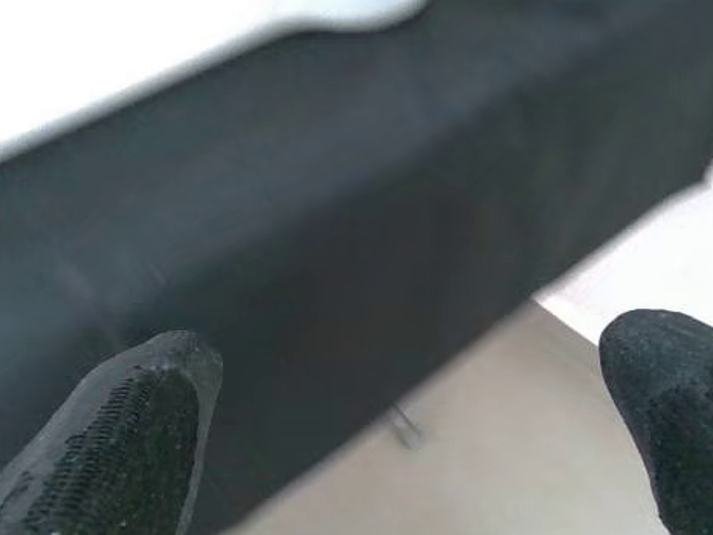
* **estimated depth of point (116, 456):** 68 mm.
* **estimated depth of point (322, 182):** 204 mm.
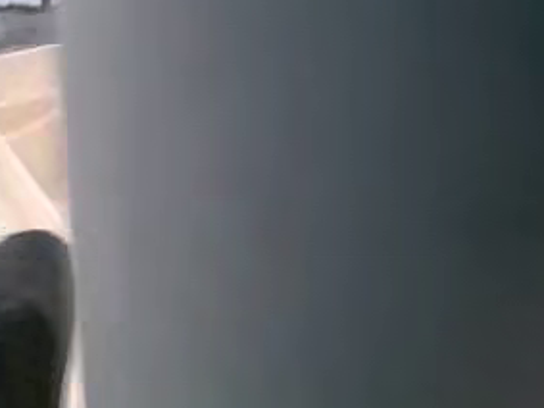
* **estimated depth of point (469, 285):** 44 mm.
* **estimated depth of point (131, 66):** 50 mm.
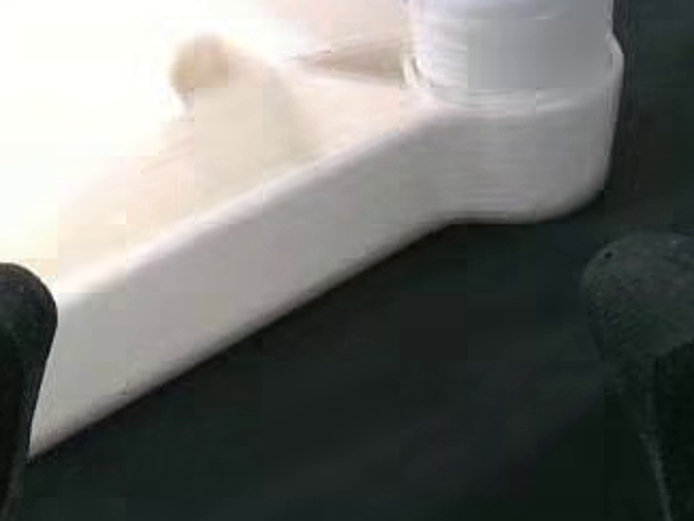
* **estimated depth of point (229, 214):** 215 mm.
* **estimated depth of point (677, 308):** 86 mm.
